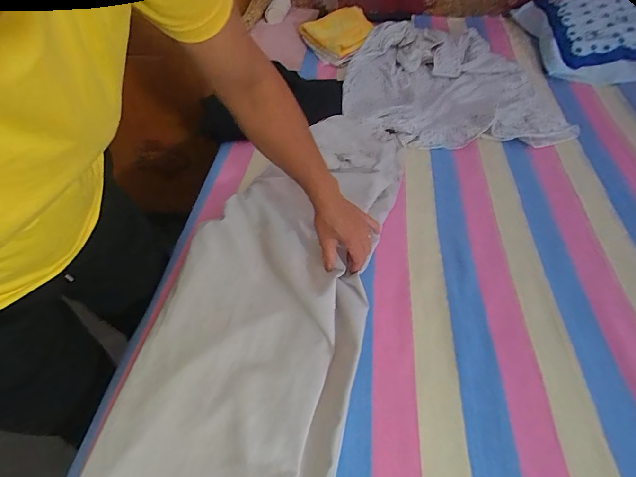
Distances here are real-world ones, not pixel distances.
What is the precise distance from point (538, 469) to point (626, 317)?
0.853 ft

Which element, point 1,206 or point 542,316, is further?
point 542,316

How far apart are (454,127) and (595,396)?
566 millimetres

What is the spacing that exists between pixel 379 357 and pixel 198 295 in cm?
27.5

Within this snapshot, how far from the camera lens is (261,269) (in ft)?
1.793

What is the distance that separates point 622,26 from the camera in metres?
0.777

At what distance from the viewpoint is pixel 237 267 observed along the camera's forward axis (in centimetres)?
54.5

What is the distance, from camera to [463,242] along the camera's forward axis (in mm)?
598

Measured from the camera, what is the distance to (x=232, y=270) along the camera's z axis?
54.1cm

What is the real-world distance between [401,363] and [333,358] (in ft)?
0.296

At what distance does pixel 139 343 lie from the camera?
0.476 m

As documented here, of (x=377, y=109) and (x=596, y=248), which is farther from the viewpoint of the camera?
(x=377, y=109)

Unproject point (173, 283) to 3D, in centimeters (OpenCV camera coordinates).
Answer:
(-22.1, 6.9, 53.0)

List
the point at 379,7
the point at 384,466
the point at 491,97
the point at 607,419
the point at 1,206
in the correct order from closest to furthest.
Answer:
the point at 1,206 < the point at 384,466 < the point at 607,419 < the point at 491,97 < the point at 379,7

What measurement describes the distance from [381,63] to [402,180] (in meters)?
0.434

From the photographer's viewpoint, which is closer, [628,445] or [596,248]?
[628,445]

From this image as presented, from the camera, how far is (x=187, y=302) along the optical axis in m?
0.504

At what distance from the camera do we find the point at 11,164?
0.195 meters

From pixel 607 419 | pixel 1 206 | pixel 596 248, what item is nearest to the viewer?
pixel 1 206

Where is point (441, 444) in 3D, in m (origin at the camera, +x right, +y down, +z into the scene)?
(0.149, 0.247, 0.415)

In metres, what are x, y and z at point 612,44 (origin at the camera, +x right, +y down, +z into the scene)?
(0.647, -0.426, 0.758)

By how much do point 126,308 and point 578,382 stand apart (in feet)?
2.249

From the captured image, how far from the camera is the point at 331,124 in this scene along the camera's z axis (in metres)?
0.749
